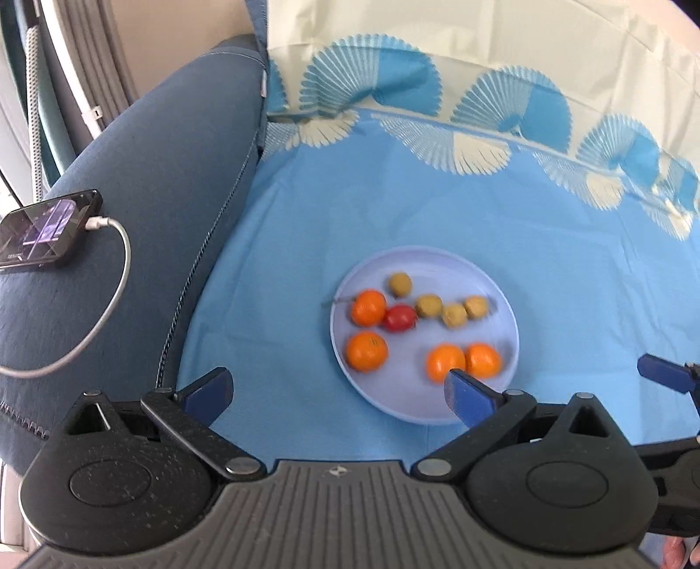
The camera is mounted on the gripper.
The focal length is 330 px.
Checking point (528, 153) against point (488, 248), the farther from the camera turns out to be point (528, 153).
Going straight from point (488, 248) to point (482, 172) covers 169 mm.
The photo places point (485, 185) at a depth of 462 mm.
